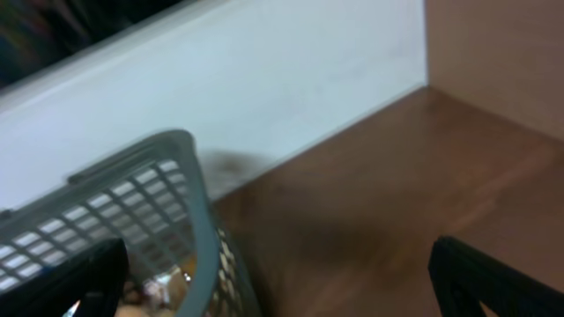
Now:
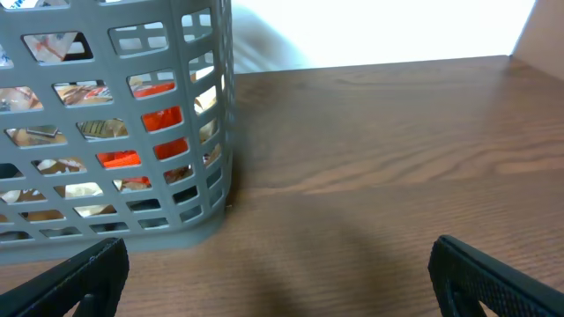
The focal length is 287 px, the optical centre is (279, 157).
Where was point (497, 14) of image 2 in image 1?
[404, 65]
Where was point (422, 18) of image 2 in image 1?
[349, 93]
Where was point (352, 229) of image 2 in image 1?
out of view
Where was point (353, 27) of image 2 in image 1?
[299, 123]
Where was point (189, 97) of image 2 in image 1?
out of view
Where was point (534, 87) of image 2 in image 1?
[454, 120]
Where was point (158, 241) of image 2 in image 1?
out of view
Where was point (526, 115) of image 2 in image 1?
[455, 158]
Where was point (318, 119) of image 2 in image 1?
[305, 225]
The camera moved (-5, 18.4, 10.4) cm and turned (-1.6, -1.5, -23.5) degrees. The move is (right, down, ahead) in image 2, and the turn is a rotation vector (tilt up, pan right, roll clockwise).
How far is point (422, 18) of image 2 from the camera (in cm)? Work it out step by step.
Same point in image 1: (349, 93)
Lens distortion: small
With the camera's turn undone = (349, 93) rotated by (1.6, 1.5, 23.5) degrees = (379, 120)
Disparity in y = 120 - 18 = 102 px
Pixels from centre = 120 - 157 = -37 px
Depth = (focal length * move down - pixels from centre * move ahead) / disparity = (287 * 18.4 - (-37) * 10.4) / 102 = (5280.8 - (-384.8)) / 102 = 5665.6 / 102 = 55.5 cm
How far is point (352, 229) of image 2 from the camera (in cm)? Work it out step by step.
Same point in image 1: out of view, so can't triangulate
Depth by eye ≈ 27.6 cm
